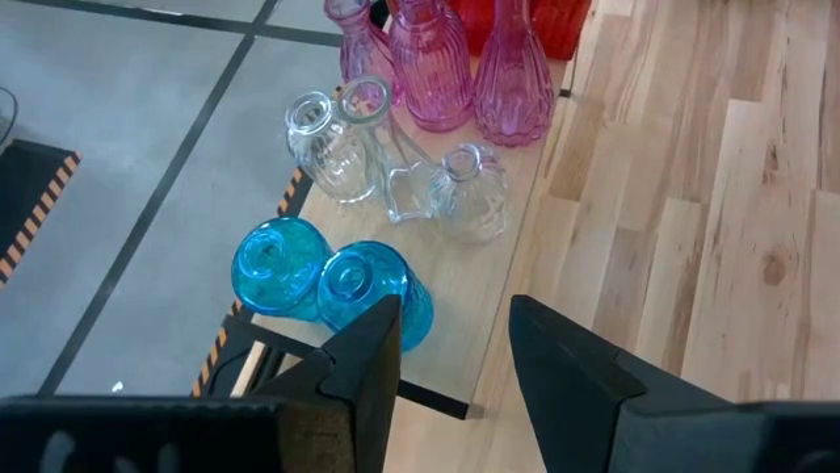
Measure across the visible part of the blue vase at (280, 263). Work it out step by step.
Real span ≈ 6.5 cm
Edge pixels: (271, 314), (289, 219)
Span in pixels = sqrt((289 - 271)^2 + (314 - 219)^2) = 97 px
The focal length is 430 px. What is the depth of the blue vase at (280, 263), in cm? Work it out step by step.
Distance = focal length * real span / span in pixels = 430 * 6.5 / 97 = 28.8 cm
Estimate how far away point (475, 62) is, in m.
0.407
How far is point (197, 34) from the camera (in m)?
2.108
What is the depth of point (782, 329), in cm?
40.5
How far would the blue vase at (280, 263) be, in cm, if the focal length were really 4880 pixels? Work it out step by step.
Distance = focal length * real span / span in pixels = 4880 * 6.5 / 97 = 327.0 cm
